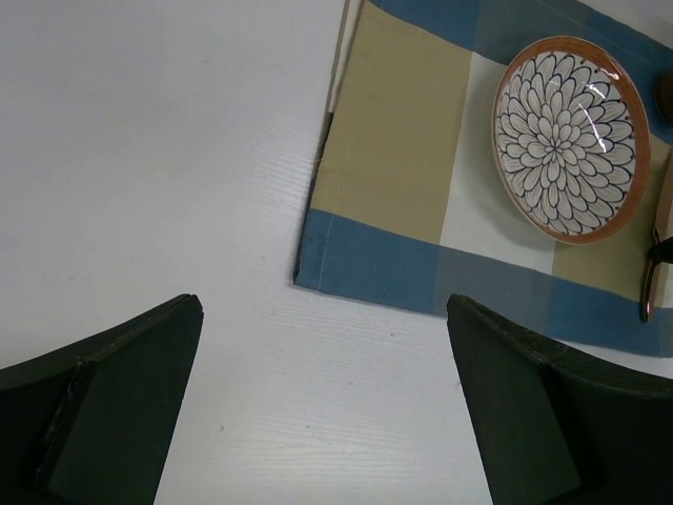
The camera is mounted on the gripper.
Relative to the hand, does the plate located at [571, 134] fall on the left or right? right
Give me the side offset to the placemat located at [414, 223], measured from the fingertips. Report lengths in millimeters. right 76 mm
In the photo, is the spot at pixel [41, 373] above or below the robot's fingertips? below
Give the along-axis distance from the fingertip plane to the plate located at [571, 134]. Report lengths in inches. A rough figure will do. 12 in
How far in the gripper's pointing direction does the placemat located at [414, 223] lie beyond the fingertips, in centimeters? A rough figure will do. 18 cm
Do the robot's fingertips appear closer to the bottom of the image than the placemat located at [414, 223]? yes
